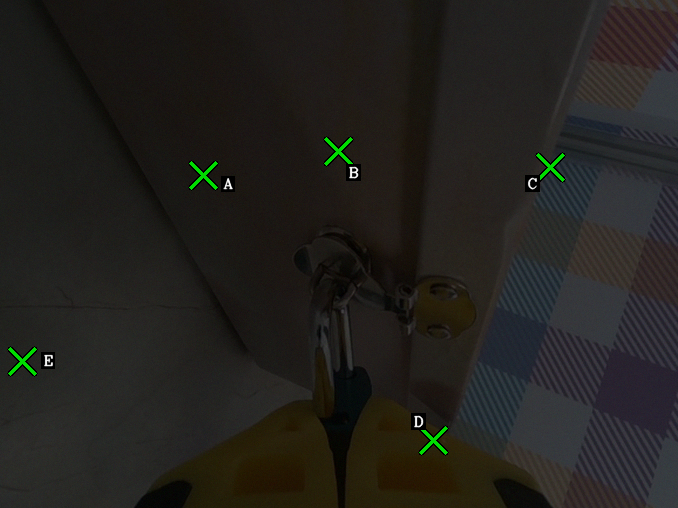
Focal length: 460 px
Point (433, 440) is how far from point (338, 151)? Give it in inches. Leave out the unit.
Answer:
1.9
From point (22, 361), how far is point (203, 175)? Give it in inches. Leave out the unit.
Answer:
2.3
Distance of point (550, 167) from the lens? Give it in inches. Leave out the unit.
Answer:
29.6
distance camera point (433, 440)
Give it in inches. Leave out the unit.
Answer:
2.9
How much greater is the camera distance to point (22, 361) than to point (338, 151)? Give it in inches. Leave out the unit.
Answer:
1.2
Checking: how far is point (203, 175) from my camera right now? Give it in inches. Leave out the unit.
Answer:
3.9
